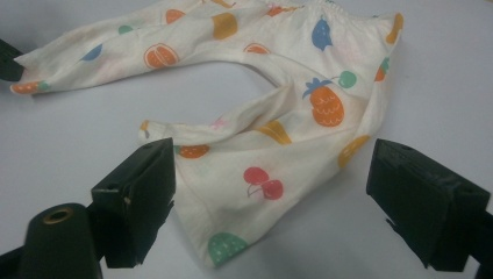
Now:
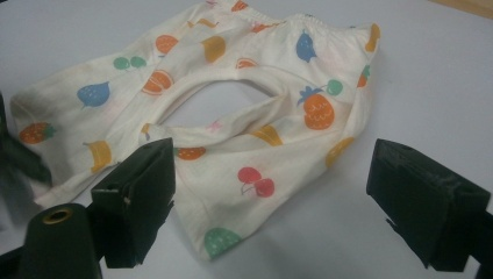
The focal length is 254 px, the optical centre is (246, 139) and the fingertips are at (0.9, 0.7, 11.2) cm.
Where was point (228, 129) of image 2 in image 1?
[233, 125]
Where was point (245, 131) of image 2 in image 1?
[251, 127]
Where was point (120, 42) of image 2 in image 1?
[128, 7]
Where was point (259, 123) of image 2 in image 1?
[265, 118]
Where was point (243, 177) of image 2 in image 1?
[249, 178]
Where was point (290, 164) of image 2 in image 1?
[299, 164]
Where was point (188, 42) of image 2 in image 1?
[198, 15]
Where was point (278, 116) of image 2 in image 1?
[284, 110]
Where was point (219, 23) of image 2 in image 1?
[235, 4]
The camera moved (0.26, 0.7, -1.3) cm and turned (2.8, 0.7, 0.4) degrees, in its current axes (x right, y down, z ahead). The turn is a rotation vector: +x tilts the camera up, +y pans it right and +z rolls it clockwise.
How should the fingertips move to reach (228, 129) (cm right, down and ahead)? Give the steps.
Same point in image 1: (233, 125)
Lens distortion: small
With the camera's turn undone = (233, 125) rotated by (-2.8, -0.7, -0.4) degrees = (230, 138)
Disparity in y = 138 - 129 = 9 px, too small to triangulate
Depth: about 19.0 cm
Right of the camera = (x - centre x) * depth / focal length = (228 - 246) * 19.0 / 254 = -1.3 cm
Down from the camera = (y - centre y) * depth / focal length = (129 - 139) * 19.0 / 254 = -0.7 cm
Offset = (right, down, depth) - fingertips = (-1.3, -0.7, 19.0) - (0.9, 0.7, 11.2) = (-2.2, -1.4, 7.8) cm
Between the fingers? no
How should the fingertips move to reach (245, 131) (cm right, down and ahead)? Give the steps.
Same point in image 1: (251, 127)
Lens distortion: small
With the camera's turn undone = (251, 127) rotated by (-2.8, -0.7, -0.4) degrees = (248, 139)
Disparity in y = 139 - 131 = 8 px, too small to triangulate
Depth: about 19.0 cm
Right of the camera = (x - centre x) * depth / focal length = (245 - 246) * 19.0 / 254 = -0.1 cm
Down from the camera = (y - centre y) * depth / focal length = (131 - 139) * 19.0 / 254 = -0.6 cm
Offset = (right, down, depth) - fingertips = (-0.1, -0.6, 19.0) - (0.9, 0.7, 11.2) = (-1.0, -1.3, 7.8) cm
Between the fingers? no
